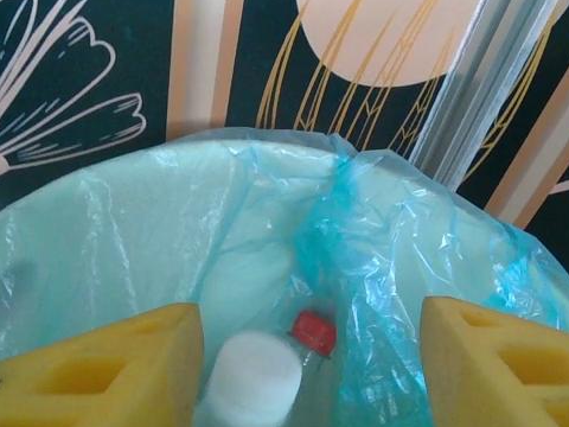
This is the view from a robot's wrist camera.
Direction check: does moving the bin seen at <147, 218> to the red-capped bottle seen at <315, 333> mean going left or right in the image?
right

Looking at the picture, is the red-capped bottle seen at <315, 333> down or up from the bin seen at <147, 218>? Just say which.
down

